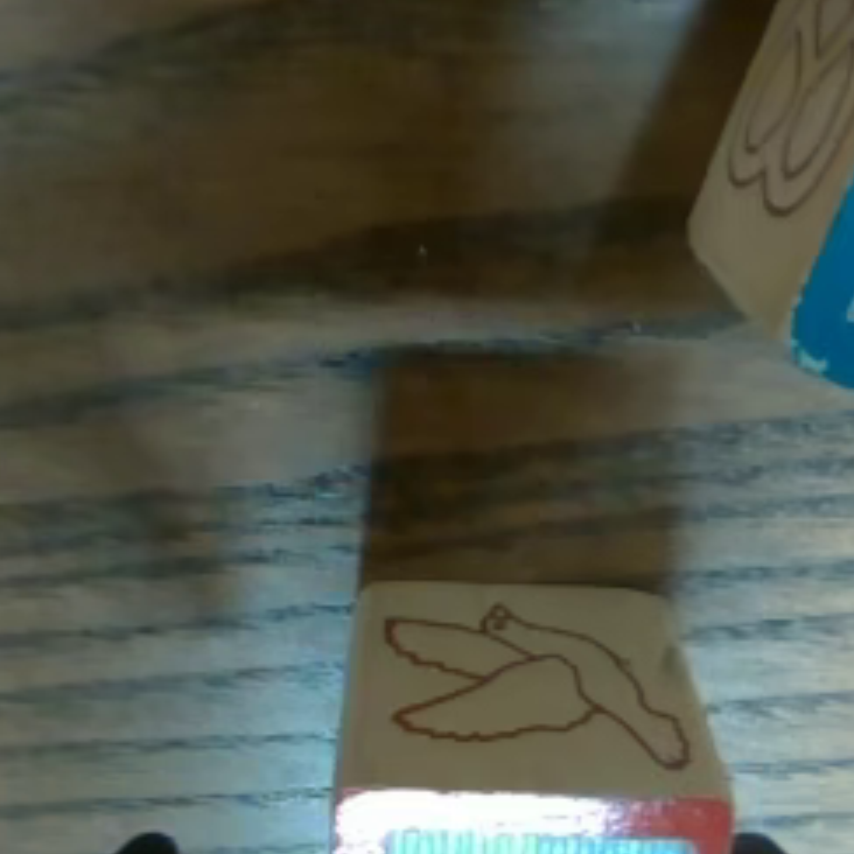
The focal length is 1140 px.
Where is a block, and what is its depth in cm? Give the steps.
Position in the image: (533, 785)
Edge pixels: (333, 820), (728, 836)
Size in the image = sqrt((728 - 333)^2 + (836 - 820)^2) = 395 px
Real size: about 3.0 cm
Depth = focal length * real size / size in the image = 1140 * 3.0 / 395 = 8.7 cm
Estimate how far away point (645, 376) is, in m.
0.100
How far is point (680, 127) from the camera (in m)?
0.091
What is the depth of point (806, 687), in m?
0.113
